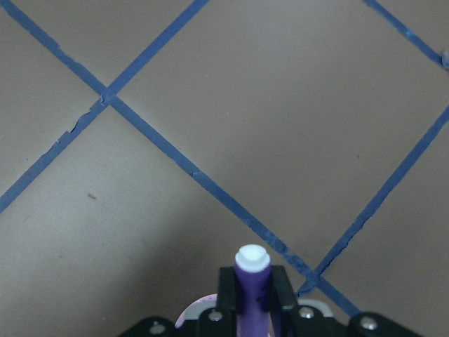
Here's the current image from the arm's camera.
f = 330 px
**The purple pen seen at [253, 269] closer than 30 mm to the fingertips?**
Yes.

